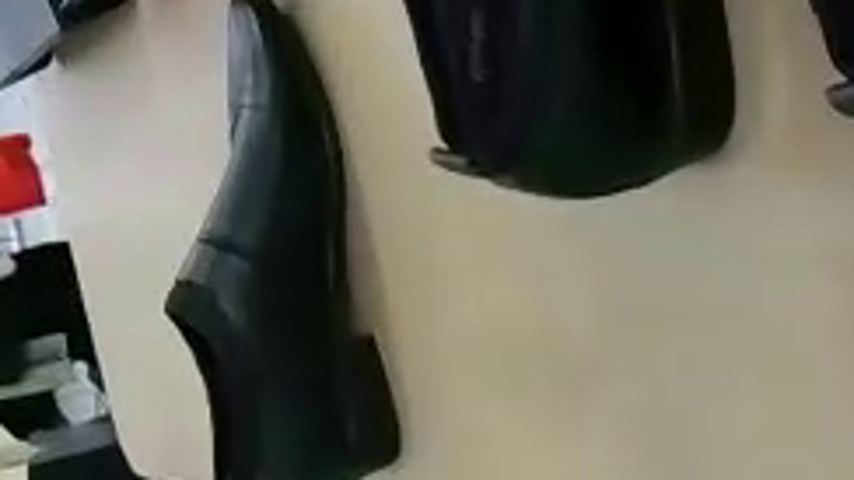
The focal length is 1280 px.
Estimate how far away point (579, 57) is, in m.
0.382
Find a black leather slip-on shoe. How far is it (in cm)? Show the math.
Location: (260, 296)
Edges: (188, 263), (346, 230)
Apparent size = √((346 − 188)² + (263 − 230)²) = 161 px
Physical size ≈ 8.5 cm
Depth = focal length × physical size ÷ apparent size = 1280 × 8.5 ÷ 161 = 67.6 cm
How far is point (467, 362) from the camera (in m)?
0.609
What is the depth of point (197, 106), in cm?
81.9
